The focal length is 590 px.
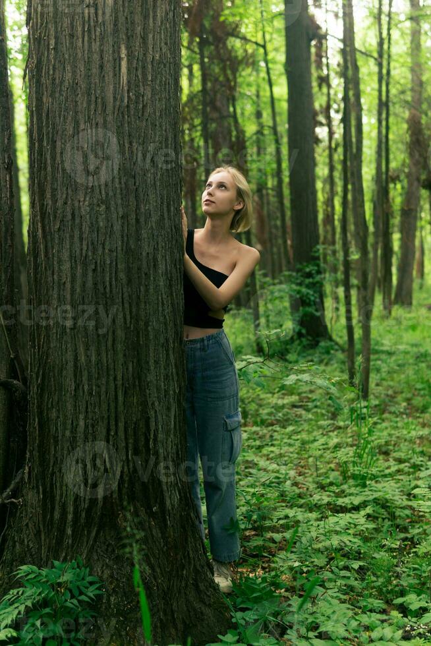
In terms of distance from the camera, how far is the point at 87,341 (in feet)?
8.13

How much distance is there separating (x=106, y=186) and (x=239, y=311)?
13022 mm

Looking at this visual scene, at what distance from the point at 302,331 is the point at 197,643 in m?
7.93

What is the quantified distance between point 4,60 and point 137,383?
1682 millimetres

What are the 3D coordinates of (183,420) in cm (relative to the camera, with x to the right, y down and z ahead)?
(-15, 45, 274)

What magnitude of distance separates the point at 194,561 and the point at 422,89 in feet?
53.6

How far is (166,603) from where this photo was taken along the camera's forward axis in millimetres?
2479

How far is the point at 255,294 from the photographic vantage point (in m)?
9.84

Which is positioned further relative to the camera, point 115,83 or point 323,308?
point 323,308

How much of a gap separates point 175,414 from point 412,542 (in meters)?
2.07

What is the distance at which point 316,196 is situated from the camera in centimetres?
1101

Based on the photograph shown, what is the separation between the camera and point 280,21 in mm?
14016

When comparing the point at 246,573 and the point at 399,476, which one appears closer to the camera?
the point at 246,573

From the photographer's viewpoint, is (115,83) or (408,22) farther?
(408,22)

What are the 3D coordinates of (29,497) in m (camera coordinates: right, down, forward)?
(-0.82, 0.77, 2.60)

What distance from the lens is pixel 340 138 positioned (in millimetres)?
19266

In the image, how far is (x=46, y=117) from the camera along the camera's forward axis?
8.00 ft

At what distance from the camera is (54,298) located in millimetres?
2484

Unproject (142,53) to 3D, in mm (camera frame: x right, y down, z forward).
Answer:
(-309, -1136, 2471)

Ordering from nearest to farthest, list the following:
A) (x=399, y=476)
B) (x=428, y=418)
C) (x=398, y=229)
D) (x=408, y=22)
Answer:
1. (x=399, y=476)
2. (x=428, y=418)
3. (x=408, y=22)
4. (x=398, y=229)

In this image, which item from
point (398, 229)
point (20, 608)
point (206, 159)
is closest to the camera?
point (20, 608)

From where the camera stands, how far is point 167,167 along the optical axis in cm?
258

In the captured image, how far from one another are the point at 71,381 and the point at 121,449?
0.36m
